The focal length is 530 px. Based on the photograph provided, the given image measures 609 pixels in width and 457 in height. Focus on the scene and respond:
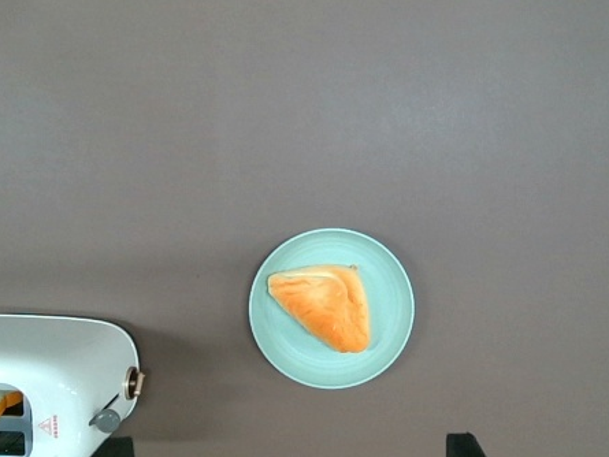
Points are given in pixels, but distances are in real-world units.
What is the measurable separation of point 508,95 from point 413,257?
225 millimetres

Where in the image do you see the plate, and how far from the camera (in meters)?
[393, 311], 0.642 meters

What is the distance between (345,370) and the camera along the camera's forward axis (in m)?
0.650

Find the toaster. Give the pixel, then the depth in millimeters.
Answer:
(15, 374), 512 millimeters

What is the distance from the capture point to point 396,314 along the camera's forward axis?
0.642m

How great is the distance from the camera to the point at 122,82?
2.097 ft

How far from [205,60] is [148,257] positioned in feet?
0.810

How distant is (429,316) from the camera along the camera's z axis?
0.653m

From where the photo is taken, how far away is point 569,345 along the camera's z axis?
651 mm

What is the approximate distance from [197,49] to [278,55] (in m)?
0.095

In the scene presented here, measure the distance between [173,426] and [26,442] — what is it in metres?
0.192

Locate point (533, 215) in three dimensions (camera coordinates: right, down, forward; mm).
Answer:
(282, -16, 637)

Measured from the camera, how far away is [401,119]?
632 mm

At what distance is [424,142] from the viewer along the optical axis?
0.634 meters

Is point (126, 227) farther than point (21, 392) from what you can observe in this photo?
Yes

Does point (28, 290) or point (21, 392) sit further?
point (28, 290)

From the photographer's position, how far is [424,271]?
64.8 centimetres

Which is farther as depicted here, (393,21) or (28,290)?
(28,290)

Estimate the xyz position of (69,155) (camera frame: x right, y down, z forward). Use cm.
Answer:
(-28.2, -8.8, 64.9)
